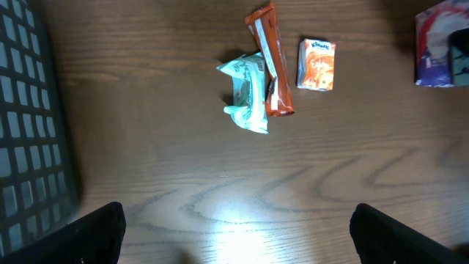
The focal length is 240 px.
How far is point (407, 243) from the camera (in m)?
0.065
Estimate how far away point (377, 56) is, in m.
0.403
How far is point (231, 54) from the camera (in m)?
0.379
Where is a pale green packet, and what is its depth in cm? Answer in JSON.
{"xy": [245, 68], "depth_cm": 33.5}
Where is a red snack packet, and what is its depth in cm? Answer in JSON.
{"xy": [261, 20], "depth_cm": 36.4}
